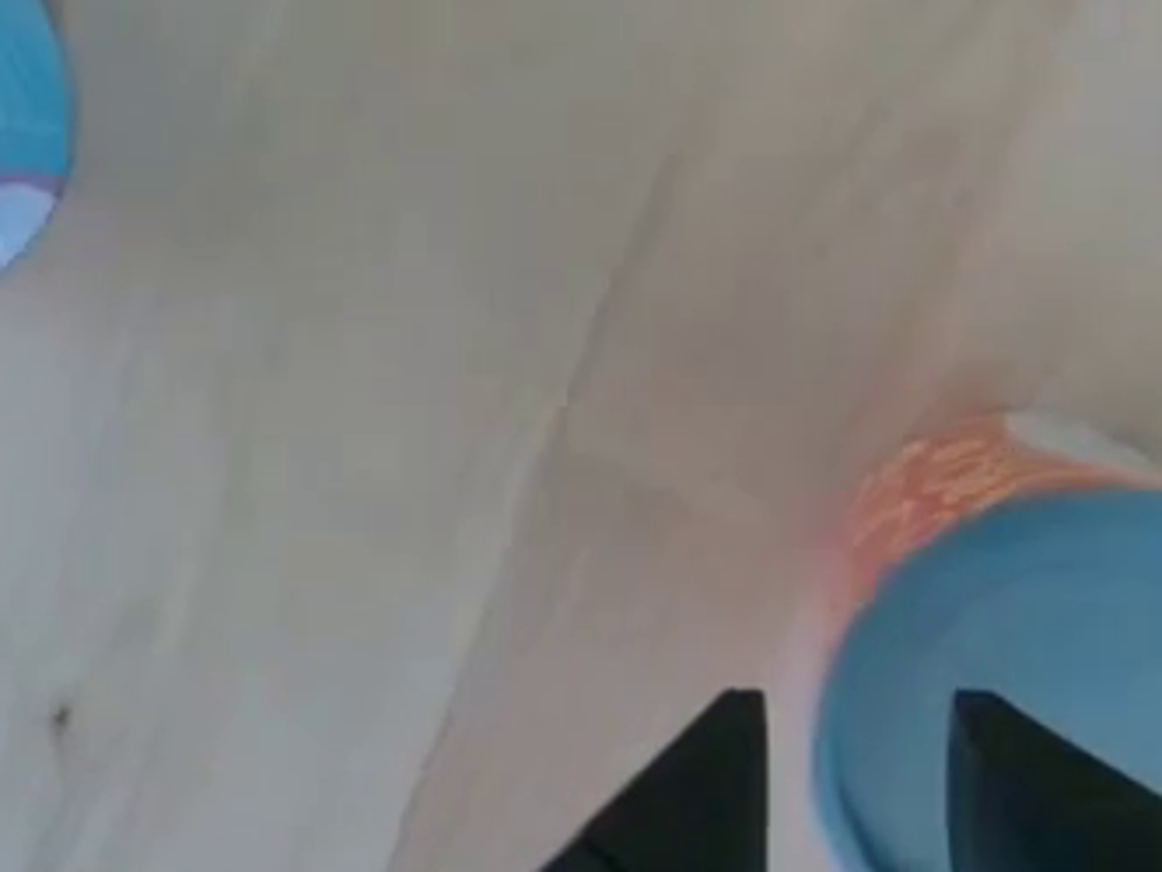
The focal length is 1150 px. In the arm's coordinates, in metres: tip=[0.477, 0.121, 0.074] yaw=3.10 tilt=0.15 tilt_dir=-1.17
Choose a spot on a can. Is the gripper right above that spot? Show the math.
Can: at (1058, 583)
Going straight down, the gripper lands at: (835, 664)
Error right in the picture ~ 0.026 m
Error up in the picture ~ 0.010 m
Picture right, in the arm's axes = (cos(yaw), sin(yaw)) = (cos(3.10), sin(3.10)) = (-0.999, 0.042)
Picture up, in the arm's axes = (-sin(yaw), cos(yaw)) = (-0.042, -0.999)
Move = error right * picture right + error up * picture up = 0.026 * (-0.999, 0.042) + 0.010 * (-0.042, -0.999) = (-0.026, -0.009) m
New position = tip + move = (0.477, 0.121) + (-0.026, -0.009) = (0.451, 0.112) m
Length of the move = sqrt((-0.026)**2 + (-0.009)**2) = 0.028 m
Lined up (within 0.02 m)? 0.028 >= 0.02, so no
